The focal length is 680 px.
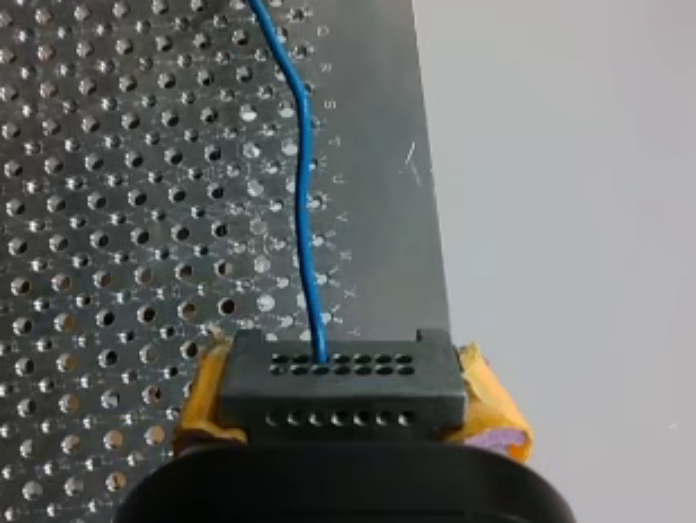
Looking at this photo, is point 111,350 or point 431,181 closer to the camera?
point 111,350

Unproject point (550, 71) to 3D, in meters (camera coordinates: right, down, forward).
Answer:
(0.109, -0.102, 0.371)

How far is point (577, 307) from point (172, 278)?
21.0cm

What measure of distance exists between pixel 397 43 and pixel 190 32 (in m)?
0.11

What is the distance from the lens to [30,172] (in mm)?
342

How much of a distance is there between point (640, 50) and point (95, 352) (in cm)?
32.8

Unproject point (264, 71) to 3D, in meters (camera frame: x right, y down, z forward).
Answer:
(-0.044, -0.099, 0.356)

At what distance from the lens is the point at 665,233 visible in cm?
36.7

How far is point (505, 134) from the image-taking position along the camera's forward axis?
365mm

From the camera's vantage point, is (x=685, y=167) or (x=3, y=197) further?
(x=685, y=167)

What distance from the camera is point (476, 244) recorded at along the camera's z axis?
35.7cm

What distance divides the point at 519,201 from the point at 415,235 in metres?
0.06

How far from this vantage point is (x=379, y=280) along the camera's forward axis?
34.6 cm

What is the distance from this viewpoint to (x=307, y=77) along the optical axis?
0.36 meters

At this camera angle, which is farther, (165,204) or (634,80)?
(634,80)

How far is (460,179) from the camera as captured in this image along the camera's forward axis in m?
0.36

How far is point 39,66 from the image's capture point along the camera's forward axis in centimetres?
34.9

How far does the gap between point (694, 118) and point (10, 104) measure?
14.19 inches

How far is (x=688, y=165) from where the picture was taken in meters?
0.37

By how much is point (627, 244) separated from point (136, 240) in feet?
0.84

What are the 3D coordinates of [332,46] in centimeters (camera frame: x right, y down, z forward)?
(-0.8, -11.3, 36.1)
